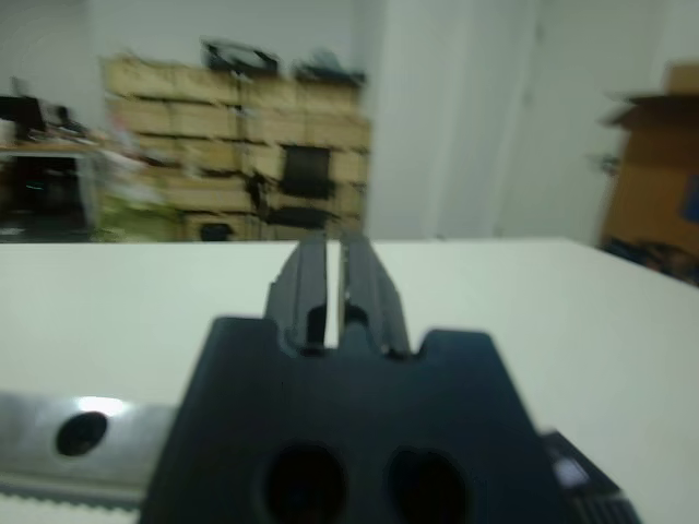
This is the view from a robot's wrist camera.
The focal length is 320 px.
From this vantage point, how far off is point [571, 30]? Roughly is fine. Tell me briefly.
Point [571, 30] appears at a camera distance of 219 cm.

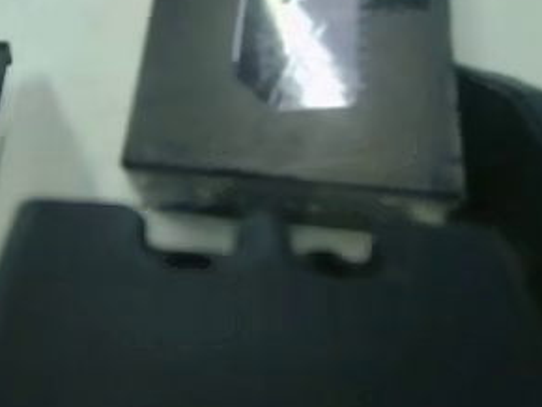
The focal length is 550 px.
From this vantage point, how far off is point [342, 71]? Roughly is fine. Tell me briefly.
Point [342, 71] appears at a camera distance of 10 cm.

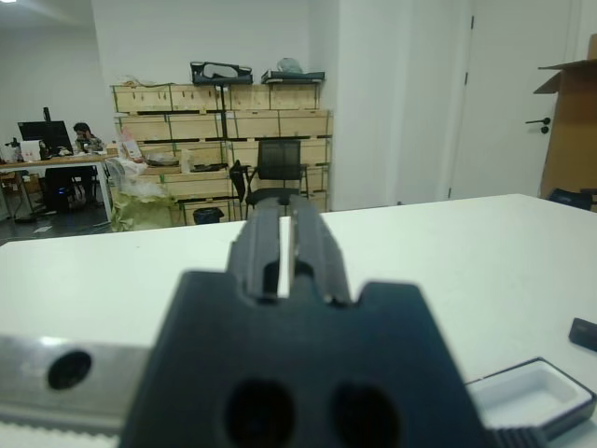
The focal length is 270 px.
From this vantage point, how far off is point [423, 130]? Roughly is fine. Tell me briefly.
Point [423, 130] appears at a camera distance of 279 cm.

